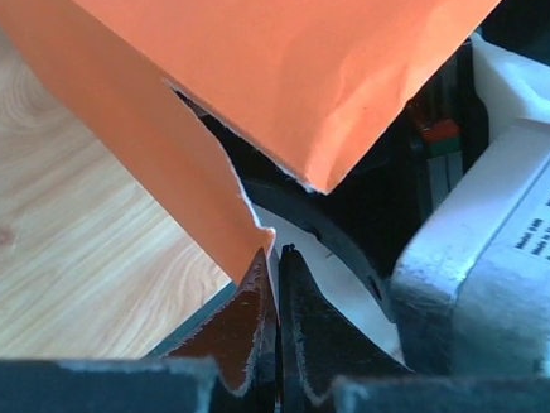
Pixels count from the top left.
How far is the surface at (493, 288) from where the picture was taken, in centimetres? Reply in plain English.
The surface at (493, 288) has a depth from the camera of 6.9 cm.
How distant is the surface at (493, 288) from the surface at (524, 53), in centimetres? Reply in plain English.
The estimated distance from the surface at (493, 288) to the surface at (524, 53) is 8.9 cm.
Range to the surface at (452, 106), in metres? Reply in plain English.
Relative to the camera, the surface at (452, 106) sits at a depth of 0.116 m.
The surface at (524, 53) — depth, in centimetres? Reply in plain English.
In camera coordinates, the surface at (524, 53) has a depth of 13.5 cm.
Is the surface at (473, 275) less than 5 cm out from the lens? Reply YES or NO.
NO
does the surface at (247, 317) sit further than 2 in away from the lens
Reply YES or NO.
YES
